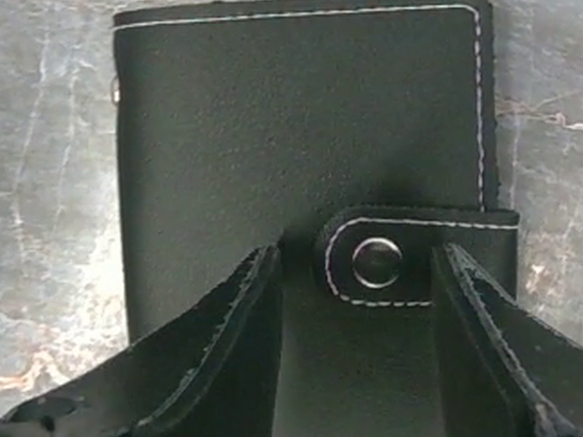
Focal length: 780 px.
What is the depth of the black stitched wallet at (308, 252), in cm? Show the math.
Actual size ≈ 8.3 cm
Edge pixels: (125, 262), (515, 241)
Size in the image = √((515 − 125)² + (262 − 241)²) = 391 px
Depth = focal length × actual size / size in the image = 780 × 8.3 / 391 = 16.6 cm
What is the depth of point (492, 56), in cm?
15.5
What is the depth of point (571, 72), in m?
0.164
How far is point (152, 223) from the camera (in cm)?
16.4
